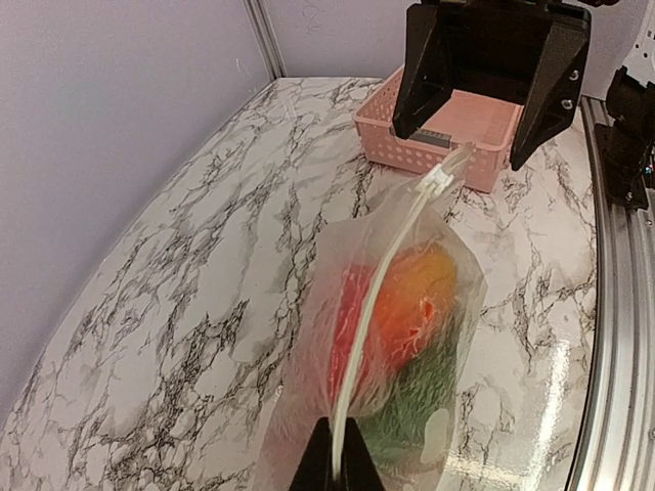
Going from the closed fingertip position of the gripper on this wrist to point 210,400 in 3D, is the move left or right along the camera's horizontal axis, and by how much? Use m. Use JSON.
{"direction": "left", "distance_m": 0.133}

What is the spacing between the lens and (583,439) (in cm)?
22.4

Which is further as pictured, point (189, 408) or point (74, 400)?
point (74, 400)

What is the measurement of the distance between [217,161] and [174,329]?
1.115 feet

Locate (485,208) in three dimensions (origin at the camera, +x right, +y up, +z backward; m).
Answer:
(0.193, 0.056, -0.408)

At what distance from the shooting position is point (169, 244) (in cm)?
49.4

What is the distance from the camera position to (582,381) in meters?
0.256

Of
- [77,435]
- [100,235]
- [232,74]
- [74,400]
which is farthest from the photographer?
[232,74]

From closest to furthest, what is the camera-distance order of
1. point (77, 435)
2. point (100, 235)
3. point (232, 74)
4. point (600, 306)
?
1. point (600, 306)
2. point (77, 435)
3. point (100, 235)
4. point (232, 74)

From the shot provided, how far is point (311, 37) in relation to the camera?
707 millimetres

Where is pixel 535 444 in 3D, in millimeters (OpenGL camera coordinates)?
(178, -170, -237)

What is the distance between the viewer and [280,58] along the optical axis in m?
0.788

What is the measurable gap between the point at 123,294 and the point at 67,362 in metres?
0.146

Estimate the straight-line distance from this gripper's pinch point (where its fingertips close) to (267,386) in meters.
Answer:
0.260

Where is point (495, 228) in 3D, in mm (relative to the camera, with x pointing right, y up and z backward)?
(195, 28, -385)

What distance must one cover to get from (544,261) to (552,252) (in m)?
0.019

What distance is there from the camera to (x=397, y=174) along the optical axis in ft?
1.564

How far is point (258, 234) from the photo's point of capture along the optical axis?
1.519ft

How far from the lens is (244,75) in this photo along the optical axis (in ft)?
2.402

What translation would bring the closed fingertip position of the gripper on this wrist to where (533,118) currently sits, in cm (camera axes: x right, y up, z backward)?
(8.7, 11.2, -3.4)

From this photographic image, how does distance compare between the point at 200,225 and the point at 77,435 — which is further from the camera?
the point at 200,225

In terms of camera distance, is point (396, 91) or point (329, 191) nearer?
point (329, 191)

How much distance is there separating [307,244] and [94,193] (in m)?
0.397

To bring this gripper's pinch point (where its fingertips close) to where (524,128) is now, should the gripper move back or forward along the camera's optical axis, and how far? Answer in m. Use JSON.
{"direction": "forward", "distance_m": 0.037}

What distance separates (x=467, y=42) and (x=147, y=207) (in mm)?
590

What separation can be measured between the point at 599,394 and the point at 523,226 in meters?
0.216

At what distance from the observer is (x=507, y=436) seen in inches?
9.80
